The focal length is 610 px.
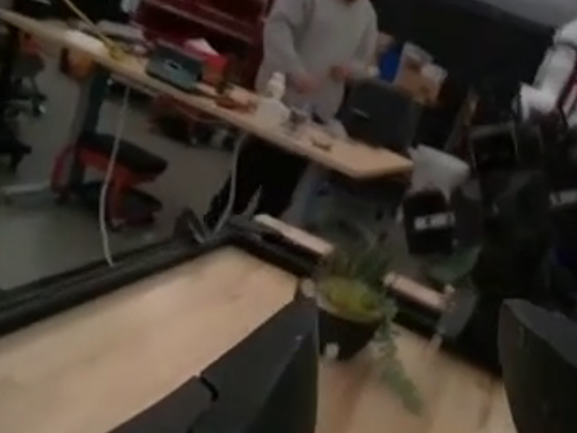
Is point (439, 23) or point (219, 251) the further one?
point (439, 23)

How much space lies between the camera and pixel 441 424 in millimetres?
588

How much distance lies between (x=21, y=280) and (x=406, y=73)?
3.106 m

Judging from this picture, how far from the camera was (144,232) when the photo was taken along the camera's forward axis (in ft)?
10.350

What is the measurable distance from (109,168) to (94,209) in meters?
0.256

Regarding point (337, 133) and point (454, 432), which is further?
point (337, 133)

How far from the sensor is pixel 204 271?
76.0cm

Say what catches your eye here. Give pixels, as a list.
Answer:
- person (325, 25)

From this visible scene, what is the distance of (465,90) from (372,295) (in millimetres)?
4222

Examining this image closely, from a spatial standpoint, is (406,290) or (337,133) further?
(337,133)

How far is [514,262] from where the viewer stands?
70.5cm

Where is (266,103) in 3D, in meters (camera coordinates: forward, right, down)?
(2.422, -0.082, -0.445)

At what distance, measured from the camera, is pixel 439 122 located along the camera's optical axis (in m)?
4.438

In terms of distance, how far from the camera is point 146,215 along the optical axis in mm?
3252

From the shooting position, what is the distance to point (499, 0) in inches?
183.58

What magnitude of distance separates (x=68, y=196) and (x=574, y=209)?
3014 millimetres

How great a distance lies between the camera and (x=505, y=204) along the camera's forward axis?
0.512 metres

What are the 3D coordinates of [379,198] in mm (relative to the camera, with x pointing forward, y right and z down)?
(2579, 397, -76)
